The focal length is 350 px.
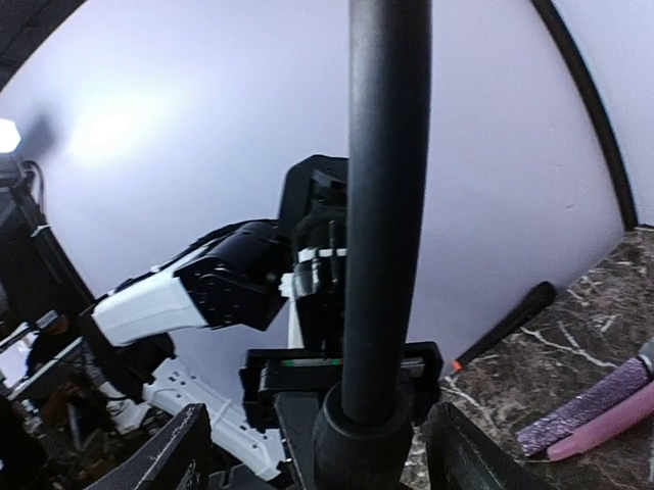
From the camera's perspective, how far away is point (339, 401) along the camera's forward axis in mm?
73

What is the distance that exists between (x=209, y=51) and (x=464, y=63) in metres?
0.41

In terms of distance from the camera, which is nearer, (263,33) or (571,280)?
(263,33)

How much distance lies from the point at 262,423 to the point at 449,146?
501 millimetres

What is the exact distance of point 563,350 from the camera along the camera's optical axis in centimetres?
43.0

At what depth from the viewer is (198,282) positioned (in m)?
0.25

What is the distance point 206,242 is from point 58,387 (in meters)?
0.74

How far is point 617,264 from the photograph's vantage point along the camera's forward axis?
0.48m

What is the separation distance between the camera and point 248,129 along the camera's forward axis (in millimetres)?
507

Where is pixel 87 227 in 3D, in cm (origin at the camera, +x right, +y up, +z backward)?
(-40.7, 3.3, -52.9)

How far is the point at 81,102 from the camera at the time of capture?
1.569 feet

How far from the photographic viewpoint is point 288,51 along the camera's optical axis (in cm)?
48.2

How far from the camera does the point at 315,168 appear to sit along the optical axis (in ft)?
0.66

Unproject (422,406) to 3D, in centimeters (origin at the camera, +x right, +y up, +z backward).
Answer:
(5.8, -8.9, -17.4)

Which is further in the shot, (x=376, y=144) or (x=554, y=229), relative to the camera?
(x=554, y=229)

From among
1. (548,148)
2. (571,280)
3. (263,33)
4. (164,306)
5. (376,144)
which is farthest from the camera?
(571,280)

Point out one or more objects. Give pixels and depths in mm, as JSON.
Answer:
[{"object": "thin black pole", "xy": [383, 204], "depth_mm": 50}, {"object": "pink-purple microphone", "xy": [602, 408], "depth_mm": 284}]

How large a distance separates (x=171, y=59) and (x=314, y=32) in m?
0.23
